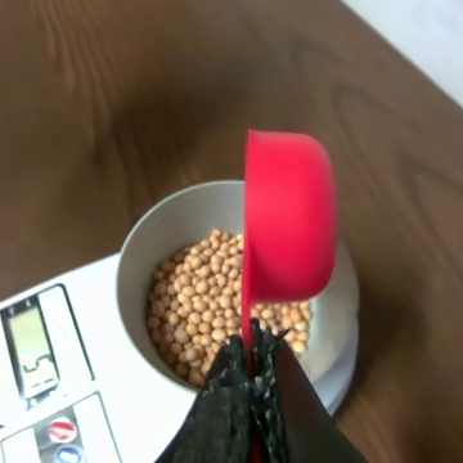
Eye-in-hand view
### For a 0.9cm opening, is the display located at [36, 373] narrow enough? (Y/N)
N

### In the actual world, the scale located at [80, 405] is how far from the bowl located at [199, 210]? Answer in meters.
about 0.127m

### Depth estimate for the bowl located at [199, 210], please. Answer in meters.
about 0.245m

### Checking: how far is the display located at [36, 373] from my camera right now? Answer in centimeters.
about 23.9cm

